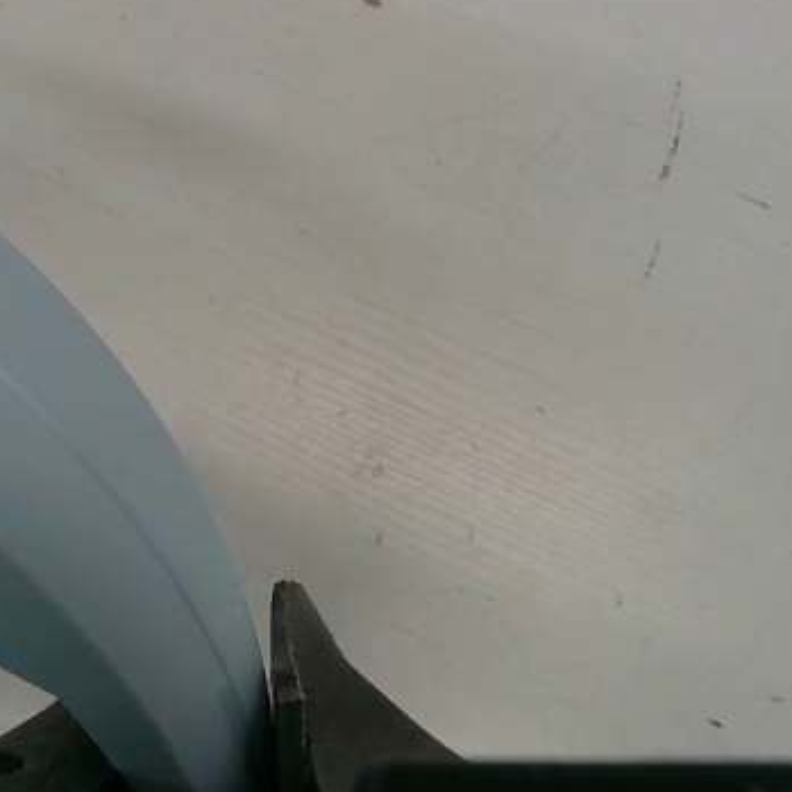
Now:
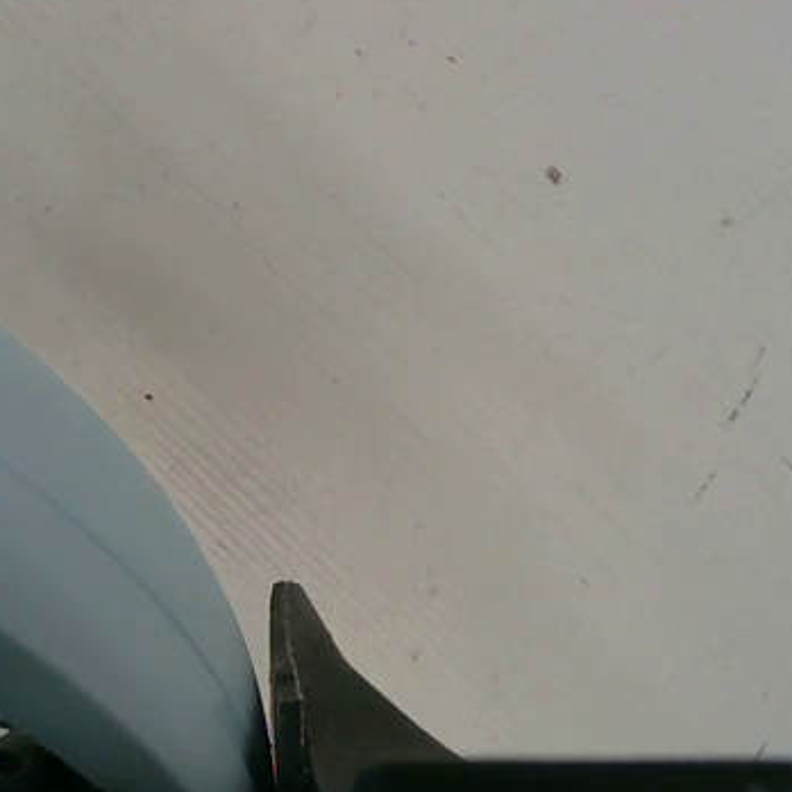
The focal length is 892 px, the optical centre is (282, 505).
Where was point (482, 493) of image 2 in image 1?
[398, 356]
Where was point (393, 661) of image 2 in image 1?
[358, 551]
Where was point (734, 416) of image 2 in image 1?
[665, 172]
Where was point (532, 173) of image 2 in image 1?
[348, 8]
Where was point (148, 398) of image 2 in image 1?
hidden
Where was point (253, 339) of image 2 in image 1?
[120, 291]
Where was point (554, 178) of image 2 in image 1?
[374, 1]
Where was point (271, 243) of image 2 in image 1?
[107, 194]
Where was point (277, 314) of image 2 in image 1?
[136, 258]
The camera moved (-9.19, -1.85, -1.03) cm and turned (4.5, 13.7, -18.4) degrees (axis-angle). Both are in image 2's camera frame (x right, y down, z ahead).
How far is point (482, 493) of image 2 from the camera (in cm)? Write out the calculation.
In image 1: (398, 356)
Lens distortion: small
With the camera's turn undone = (398, 356) rotated by (-4.5, -13.7, 18.4) degrees = (217, 437)
Parallax in x = 217 - 482 = -265 px
Pixels from centre = 217 - 282 = -65 px
Depth = (focal length * move right - pixels from centre * move ahead) / parallax = (892 * (-9.19) - (-65) * (-1.03)) / (-265) = (-8197.48 - 66.95) / (-265) = -8264.43 / (-265) = 31.2 cm
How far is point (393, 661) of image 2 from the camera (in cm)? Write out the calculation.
In image 1: (358, 551)
Lens distortion: small
With the camera's turn undone = (358, 551) rotated by (-4.5, -13.7, 18.4) degrees = (117, 609)
Parallax in x = 117 - 393 = -276 px
Pixels from centre = 117 - 282 = -165 px
Depth = (focal length * move right - pixels from centre * move ahead) / parallax = (892 * (-9.19) - (-165) * (-1.03)) / (-276) = (-8197.48 - 169.95) / (-276) = -8367.43 / (-276) = 30.3 cm
